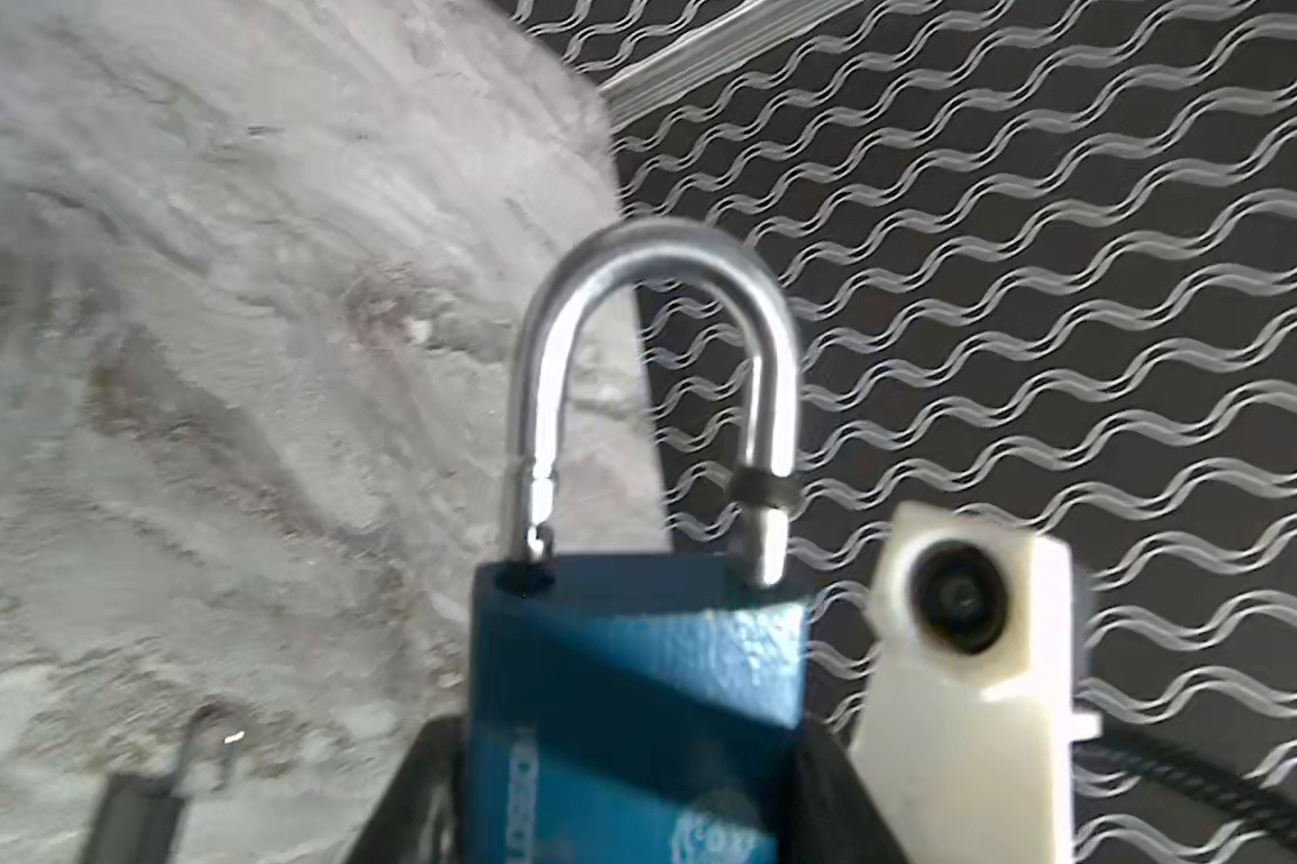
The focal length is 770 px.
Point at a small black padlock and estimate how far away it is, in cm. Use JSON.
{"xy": [128, 848], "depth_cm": 29.9}
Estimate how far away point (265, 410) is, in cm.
40.1
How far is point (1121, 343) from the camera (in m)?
0.568
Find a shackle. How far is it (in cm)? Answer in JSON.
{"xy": [646, 248], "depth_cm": 8.6}
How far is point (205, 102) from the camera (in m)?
0.421
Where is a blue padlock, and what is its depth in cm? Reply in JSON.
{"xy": [631, 654], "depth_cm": 8.0}
